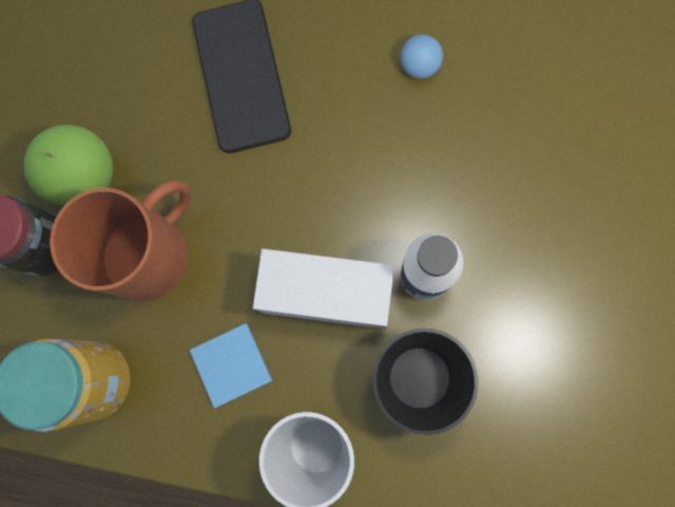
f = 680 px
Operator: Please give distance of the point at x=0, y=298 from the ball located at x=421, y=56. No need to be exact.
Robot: Approximately 46 centimetres.
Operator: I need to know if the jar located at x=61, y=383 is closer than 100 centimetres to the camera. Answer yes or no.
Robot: Yes.
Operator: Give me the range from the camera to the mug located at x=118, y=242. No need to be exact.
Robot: Approximately 66 centimetres.
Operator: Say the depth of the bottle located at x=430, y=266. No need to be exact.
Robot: Approximately 51 centimetres.
